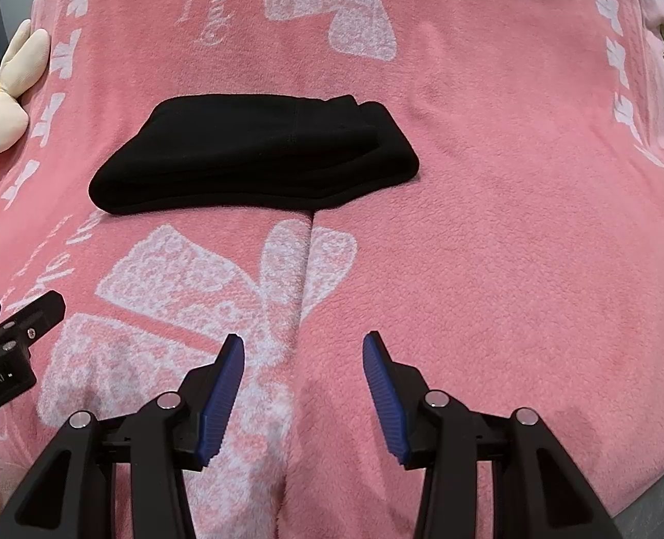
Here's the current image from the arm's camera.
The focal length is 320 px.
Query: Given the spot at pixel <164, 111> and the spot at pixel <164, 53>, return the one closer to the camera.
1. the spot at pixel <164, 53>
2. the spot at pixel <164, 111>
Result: 2
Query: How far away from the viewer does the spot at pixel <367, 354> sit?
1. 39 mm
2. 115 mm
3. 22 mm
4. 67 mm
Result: 2
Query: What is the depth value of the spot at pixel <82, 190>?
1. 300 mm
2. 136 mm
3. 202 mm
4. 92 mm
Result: 1
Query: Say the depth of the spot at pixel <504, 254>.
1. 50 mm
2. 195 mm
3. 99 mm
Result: 2
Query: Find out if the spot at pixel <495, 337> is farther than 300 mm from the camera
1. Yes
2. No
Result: 2
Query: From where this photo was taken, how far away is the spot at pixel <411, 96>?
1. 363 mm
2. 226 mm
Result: 1
